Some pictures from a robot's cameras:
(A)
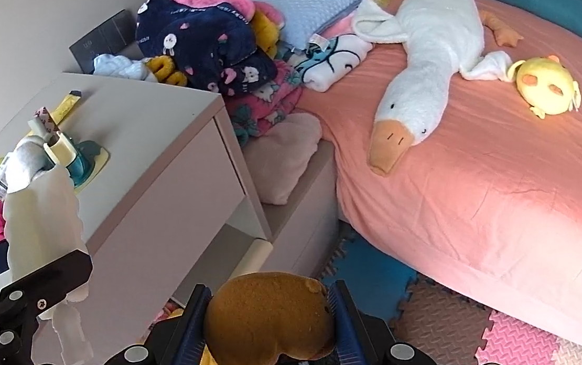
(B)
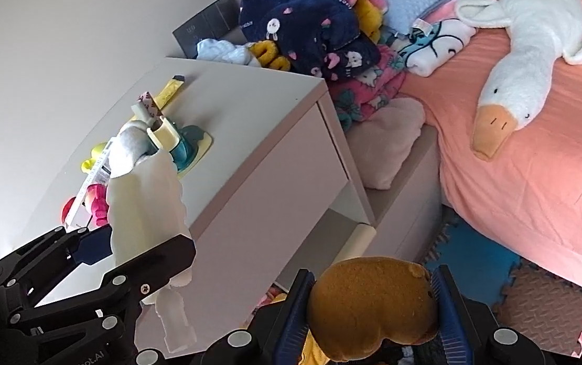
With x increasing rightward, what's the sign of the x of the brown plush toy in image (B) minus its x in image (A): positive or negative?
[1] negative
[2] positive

2

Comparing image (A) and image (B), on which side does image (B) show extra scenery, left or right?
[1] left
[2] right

1

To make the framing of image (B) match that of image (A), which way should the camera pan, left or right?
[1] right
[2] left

1

